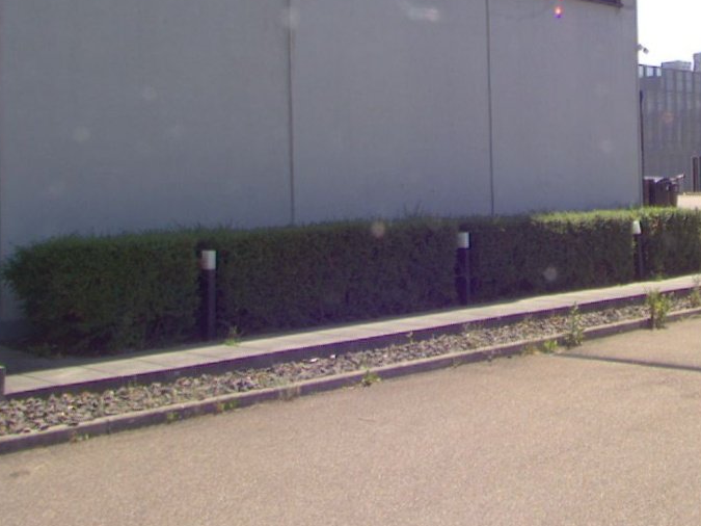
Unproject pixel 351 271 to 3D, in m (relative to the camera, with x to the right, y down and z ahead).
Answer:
(0.04, 0.08, 9.70)

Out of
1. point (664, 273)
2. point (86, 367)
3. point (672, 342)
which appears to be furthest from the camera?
point (664, 273)

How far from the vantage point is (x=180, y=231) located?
9.67 metres

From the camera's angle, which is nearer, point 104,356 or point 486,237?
point 104,356

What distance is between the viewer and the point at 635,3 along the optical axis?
1409cm

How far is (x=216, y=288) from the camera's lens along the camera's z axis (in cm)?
888

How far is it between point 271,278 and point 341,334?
33.2 inches

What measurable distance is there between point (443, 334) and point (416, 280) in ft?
4.48

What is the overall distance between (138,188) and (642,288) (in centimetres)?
574

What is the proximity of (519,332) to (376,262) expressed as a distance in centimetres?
155

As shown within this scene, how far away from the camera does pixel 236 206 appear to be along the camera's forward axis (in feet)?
34.1

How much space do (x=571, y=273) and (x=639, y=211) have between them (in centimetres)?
211

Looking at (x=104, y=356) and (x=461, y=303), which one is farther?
(x=461, y=303)

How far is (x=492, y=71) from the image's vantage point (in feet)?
40.7

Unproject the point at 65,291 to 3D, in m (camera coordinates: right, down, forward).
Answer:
(-2.11, 0.19, 8.27)

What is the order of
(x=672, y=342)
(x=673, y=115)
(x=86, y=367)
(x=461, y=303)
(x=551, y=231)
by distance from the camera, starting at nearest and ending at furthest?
(x=86, y=367), (x=672, y=342), (x=461, y=303), (x=551, y=231), (x=673, y=115)

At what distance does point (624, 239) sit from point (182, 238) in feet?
18.9

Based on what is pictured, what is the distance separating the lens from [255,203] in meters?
10.5

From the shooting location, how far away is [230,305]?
9.00 metres

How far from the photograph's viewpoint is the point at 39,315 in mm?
8614

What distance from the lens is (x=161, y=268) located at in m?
8.64

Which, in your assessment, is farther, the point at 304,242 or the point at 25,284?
the point at 304,242

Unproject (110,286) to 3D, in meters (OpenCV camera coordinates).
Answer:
(-1.81, 0.16, 8.34)
